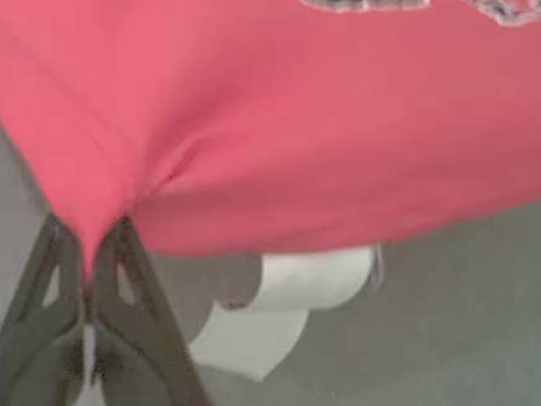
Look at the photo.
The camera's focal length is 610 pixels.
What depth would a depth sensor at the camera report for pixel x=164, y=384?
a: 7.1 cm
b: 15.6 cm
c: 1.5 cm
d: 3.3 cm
a: 7.1 cm

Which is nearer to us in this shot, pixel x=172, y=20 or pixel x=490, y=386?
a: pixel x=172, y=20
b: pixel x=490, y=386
a: pixel x=172, y=20

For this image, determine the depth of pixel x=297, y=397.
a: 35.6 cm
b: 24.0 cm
b: 24.0 cm

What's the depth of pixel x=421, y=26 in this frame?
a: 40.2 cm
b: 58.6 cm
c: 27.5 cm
c: 27.5 cm

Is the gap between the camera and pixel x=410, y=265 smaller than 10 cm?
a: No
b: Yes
a: No

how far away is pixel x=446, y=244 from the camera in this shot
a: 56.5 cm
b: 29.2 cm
b: 29.2 cm

